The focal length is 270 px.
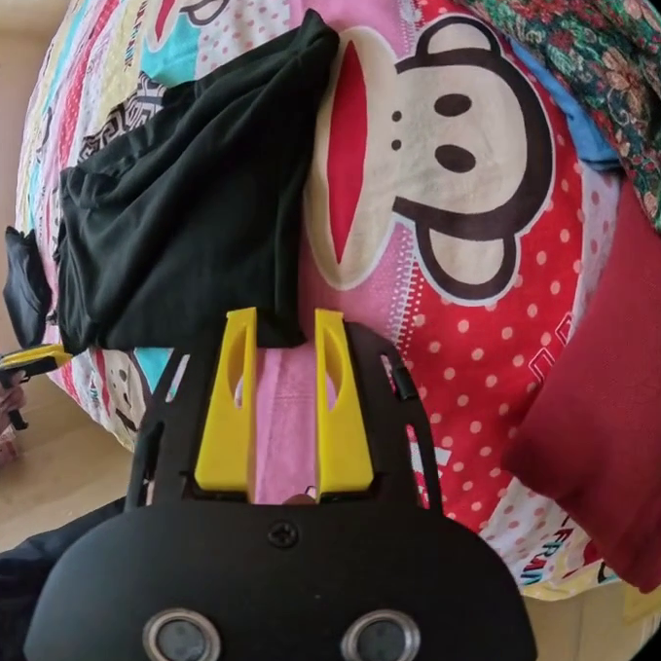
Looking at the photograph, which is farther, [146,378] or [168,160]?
[146,378]

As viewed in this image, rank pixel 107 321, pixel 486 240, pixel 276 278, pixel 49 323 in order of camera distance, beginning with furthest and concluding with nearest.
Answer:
1. pixel 49 323
2. pixel 107 321
3. pixel 276 278
4. pixel 486 240

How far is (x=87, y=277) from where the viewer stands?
21.7 centimetres

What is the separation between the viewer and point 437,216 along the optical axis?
0.479ft

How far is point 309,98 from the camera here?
15.1 cm

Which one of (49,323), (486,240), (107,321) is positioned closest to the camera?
(486,240)

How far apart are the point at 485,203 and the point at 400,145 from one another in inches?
2.39

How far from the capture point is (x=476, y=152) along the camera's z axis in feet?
0.42

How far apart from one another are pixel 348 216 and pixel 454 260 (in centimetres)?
7.0

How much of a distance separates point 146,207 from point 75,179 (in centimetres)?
19.8

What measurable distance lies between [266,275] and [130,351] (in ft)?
0.70

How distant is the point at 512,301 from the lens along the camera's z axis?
0.14 meters

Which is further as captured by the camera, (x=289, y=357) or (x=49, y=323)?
(x=49, y=323)

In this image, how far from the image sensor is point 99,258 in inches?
8.43

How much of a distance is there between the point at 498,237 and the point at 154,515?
0.607 ft

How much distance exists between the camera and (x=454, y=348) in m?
0.16

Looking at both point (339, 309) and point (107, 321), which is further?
point (107, 321)

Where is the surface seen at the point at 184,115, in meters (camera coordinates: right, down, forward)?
(-0.124, -0.197, 0.175)

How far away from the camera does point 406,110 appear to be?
13.4 cm

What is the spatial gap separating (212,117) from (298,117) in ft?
0.23

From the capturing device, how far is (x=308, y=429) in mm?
199

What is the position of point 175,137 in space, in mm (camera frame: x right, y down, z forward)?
(-121, -160, 165)

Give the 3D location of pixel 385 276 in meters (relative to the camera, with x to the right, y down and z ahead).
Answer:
(0.035, -0.033, 0.166)
